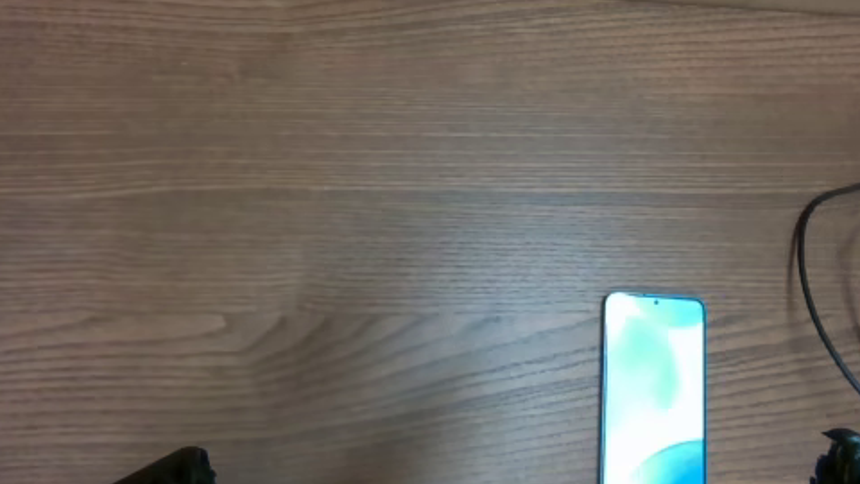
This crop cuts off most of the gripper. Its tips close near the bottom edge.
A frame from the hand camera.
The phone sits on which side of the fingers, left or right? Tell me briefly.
Measured against the claw, the phone lies right.

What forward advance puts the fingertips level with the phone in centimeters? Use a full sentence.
Depth-wise, along the approach, the phone lies in front of the fingers by 25.3 cm.

